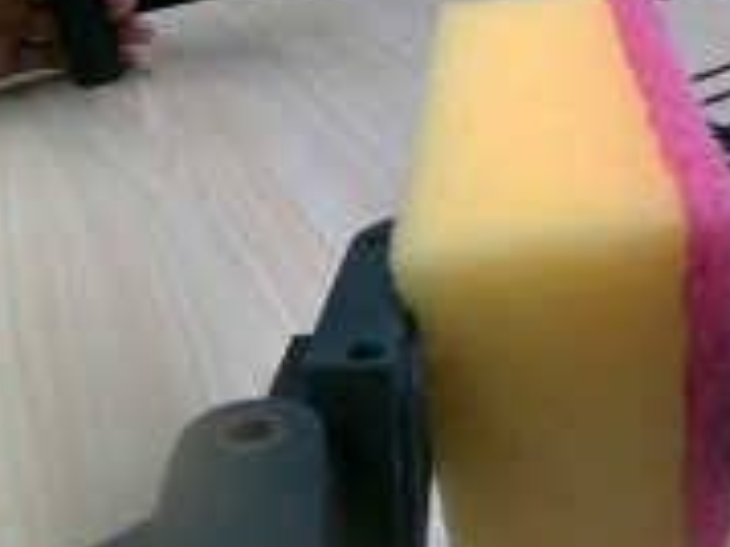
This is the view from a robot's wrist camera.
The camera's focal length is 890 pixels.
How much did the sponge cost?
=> I can't tell its price from the photo.
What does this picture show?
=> A yellow sponge with a pink scouring layer is next to a dark gripper finger, above a pale wood-grain surface, with part of a hand holding something black in the background.
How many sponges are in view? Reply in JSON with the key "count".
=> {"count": 1}
farther from camera: the spot at pixel (10, 446) or the sponge seen at (577, 357)?
=> The spot at pixel (10, 446).
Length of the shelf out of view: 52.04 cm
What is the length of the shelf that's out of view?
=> 52.04 cm
The spot at pixel (691, 438) — depth? Roughly is fine.
=> Estimated at 0.08 m.
